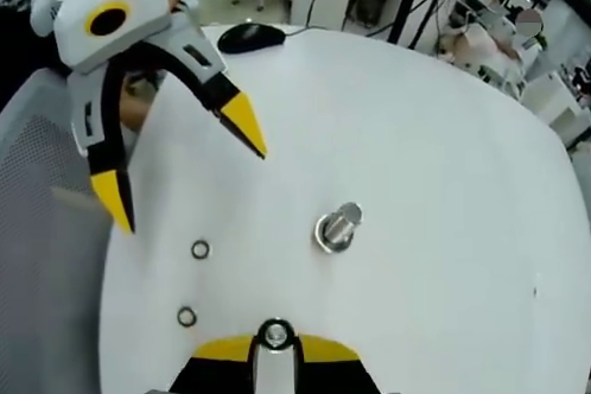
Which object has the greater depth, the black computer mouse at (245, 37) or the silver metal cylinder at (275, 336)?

the black computer mouse

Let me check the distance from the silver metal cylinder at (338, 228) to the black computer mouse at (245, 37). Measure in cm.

32.3 centimetres

